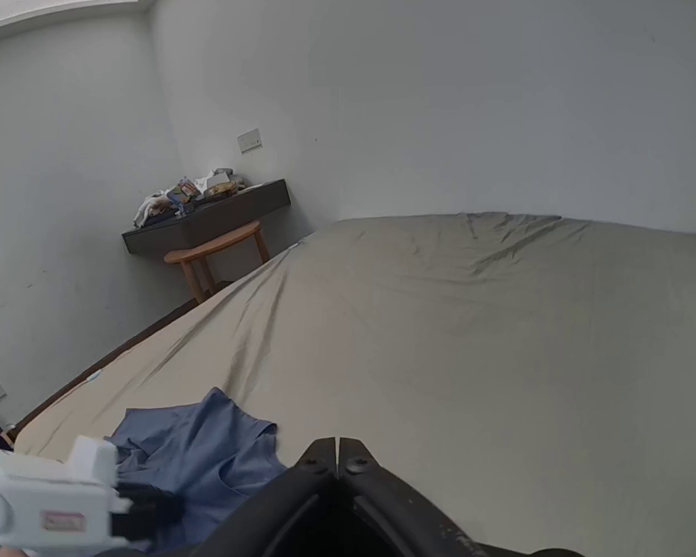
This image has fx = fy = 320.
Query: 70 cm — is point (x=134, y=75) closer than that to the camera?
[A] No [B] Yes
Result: [A]
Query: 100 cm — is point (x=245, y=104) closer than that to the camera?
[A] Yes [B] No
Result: [B]
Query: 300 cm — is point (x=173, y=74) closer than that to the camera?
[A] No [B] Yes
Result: [B]
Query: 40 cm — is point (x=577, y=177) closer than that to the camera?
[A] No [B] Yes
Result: [A]
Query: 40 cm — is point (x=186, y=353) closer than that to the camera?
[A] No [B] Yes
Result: [A]
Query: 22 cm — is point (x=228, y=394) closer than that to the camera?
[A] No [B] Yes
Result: [A]
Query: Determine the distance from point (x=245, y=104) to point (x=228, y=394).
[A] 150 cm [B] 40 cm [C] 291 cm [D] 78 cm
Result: [A]
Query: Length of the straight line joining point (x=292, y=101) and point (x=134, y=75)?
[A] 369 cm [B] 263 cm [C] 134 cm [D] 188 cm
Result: [C]
